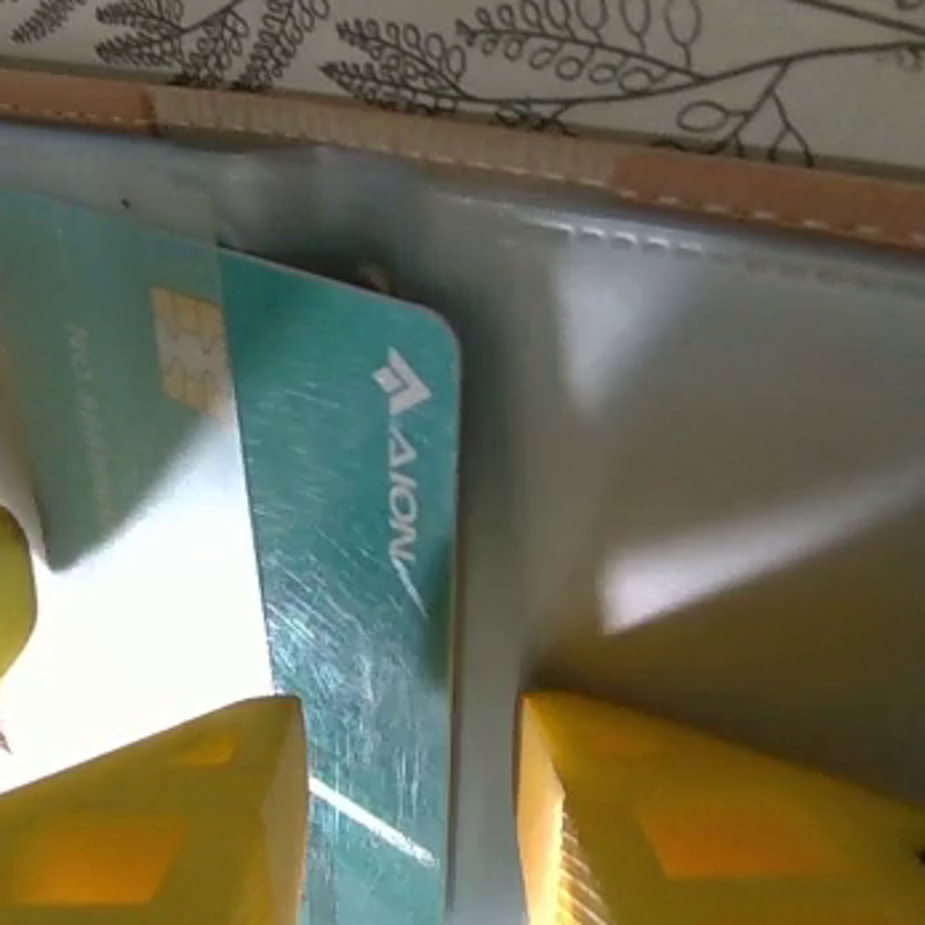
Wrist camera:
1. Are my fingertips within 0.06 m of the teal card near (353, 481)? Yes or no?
Yes
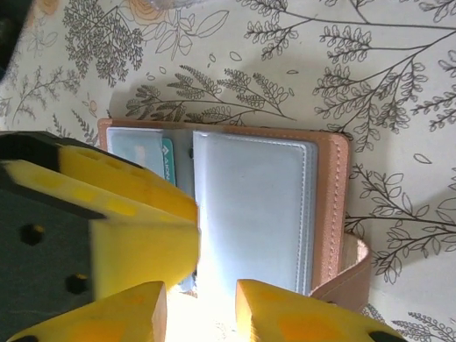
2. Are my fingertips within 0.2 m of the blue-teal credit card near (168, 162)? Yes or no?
Yes
